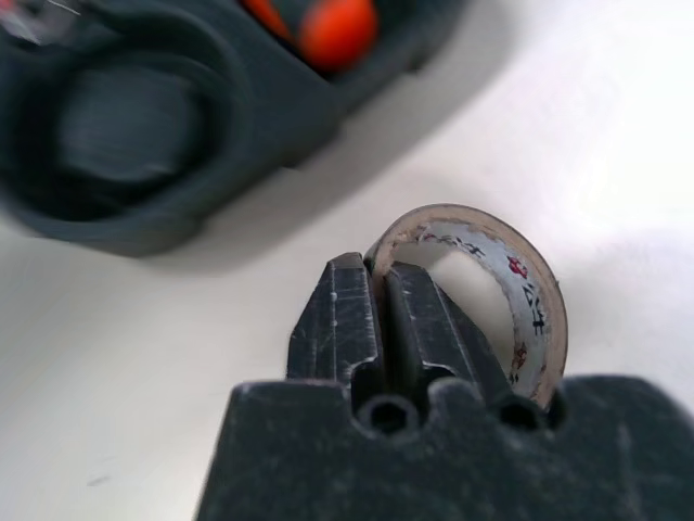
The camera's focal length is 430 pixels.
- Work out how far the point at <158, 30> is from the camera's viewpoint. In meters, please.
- The depth is 0.105 m.
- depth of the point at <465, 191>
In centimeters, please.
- Its depth is about 11.4 cm.
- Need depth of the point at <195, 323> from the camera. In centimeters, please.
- 11.3 cm or so.
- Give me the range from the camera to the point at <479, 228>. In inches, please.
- 4.3 in.
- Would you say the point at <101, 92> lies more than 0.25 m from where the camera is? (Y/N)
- N
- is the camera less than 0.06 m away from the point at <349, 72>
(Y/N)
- N
